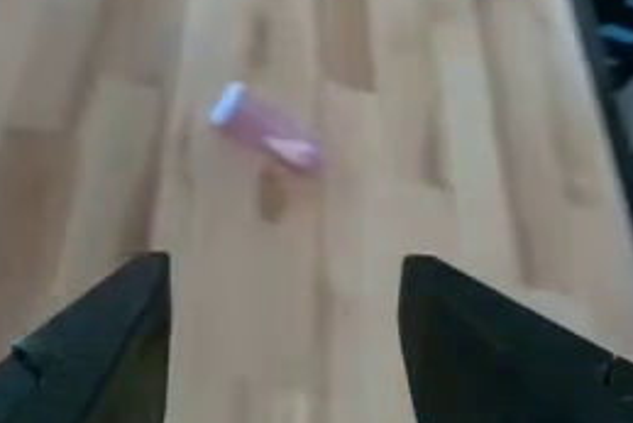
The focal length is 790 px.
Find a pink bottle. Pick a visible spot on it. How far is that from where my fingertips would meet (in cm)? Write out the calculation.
Where the fingertips would meet: pixel (300, 294), depth ≈ 11.0 cm
Pink bottle: pixel (248, 116), depth ≈ 47.5 cm
Forward = object depth - fingertip depth = 47.5 - 11.0 = 36.5 cm
Right of the fingertips ≈ 0.2 cm
Down from the fingertips ≈ -4.3 cm
Straight-line distance = √(forward² + right² + down²) = √(36.5² + 0.2² + (-4.3)²) = 36.8 cm
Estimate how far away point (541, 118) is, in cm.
55.9
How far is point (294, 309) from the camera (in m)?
0.410
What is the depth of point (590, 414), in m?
0.064
